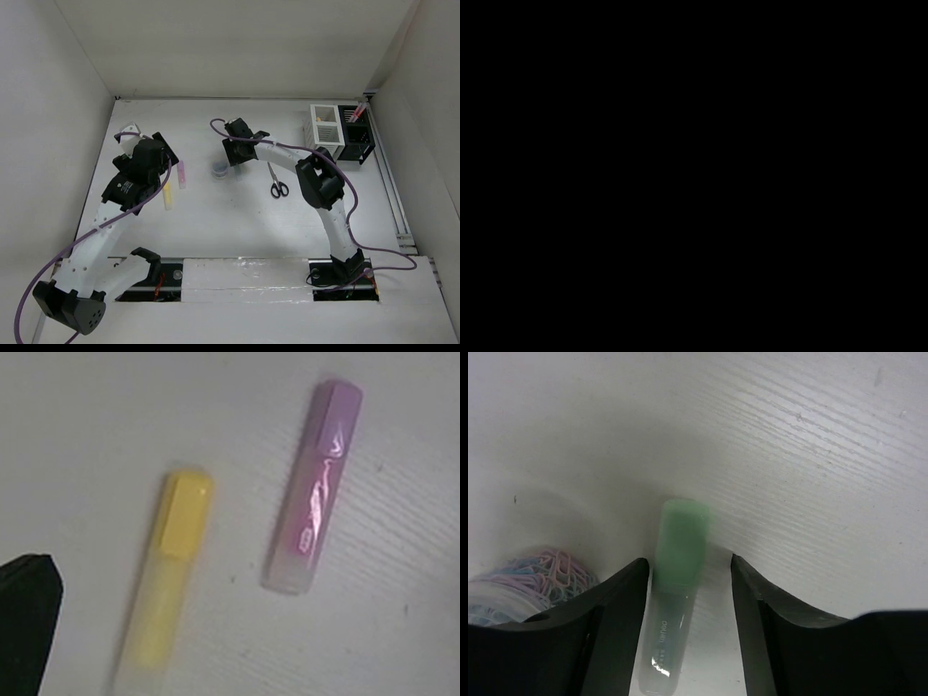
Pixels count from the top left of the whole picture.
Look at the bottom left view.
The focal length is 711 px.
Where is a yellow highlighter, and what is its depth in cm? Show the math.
Location: (166, 582)
Endpoints: (139, 580), (186, 592)
Span in the image = √((186 - 139)² + (592 - 580)²) = 49 px
Actual span ≈ 2.4 cm
Distance from the camera = focal length · actual span / span in the image = 711 · 2.4 / 49 = 34.8 cm
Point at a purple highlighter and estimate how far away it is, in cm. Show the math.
Location: (318, 485)
Endpoints: (284, 592), (342, 380)
Span in the image = √((342 - 284)² + (592 - 380)²) = 220 px
Actual span ≈ 11.8 cm
Distance from the camera = focal length · actual span / span in the image = 711 · 11.8 / 220 = 38.1 cm
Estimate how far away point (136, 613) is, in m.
0.350
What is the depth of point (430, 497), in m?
0.404
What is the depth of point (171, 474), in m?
0.368
